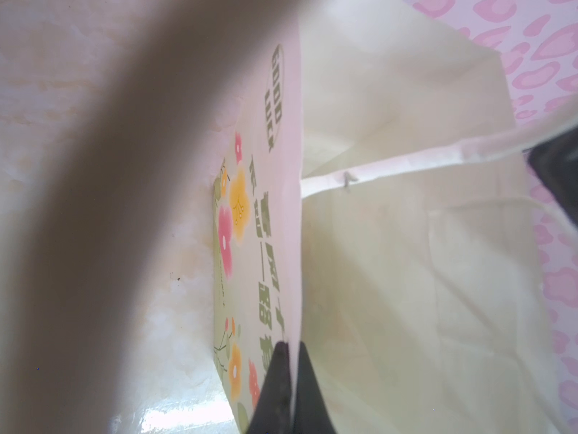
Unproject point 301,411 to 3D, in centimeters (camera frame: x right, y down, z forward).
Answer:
(0.3, 4.7, 6.3)

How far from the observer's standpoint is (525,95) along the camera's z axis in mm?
555

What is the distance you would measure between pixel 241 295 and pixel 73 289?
0.675ft

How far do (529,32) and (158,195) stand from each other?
0.68m

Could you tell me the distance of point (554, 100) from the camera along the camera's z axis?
1.807 feet

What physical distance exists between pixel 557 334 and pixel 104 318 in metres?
0.93

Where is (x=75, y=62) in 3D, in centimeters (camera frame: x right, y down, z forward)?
(-23.6, -15.9, 26.9)

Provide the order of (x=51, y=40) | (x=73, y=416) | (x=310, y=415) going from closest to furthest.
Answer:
1. (x=310, y=415)
2. (x=73, y=416)
3. (x=51, y=40)

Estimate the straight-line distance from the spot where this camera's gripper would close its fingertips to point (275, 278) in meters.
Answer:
0.03

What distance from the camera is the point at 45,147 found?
24.8 centimetres

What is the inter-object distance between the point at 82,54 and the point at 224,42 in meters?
0.17

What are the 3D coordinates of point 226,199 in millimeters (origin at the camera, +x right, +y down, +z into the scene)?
(-54, -14, 208)

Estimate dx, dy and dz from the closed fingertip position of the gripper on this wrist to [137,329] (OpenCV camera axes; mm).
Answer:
(-162, 62, 166)

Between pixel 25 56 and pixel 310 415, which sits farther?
pixel 25 56

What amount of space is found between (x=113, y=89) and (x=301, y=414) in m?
0.35

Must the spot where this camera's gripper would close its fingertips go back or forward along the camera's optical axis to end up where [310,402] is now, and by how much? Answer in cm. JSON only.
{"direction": "back", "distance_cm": 2.9}

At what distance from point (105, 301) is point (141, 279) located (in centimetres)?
3.6

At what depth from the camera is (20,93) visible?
0.24 meters

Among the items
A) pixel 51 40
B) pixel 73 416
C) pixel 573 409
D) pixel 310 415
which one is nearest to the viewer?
pixel 310 415

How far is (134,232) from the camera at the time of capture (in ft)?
0.89

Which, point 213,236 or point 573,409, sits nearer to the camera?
point 213,236

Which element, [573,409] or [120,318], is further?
[573,409]

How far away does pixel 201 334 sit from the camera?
11.25 inches

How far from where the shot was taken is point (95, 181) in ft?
0.86

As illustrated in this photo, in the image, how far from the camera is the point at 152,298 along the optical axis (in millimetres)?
270

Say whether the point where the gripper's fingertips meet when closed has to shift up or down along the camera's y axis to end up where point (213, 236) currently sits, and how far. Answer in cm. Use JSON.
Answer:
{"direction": "up", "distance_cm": 2.9}

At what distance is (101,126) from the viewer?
0.27 metres
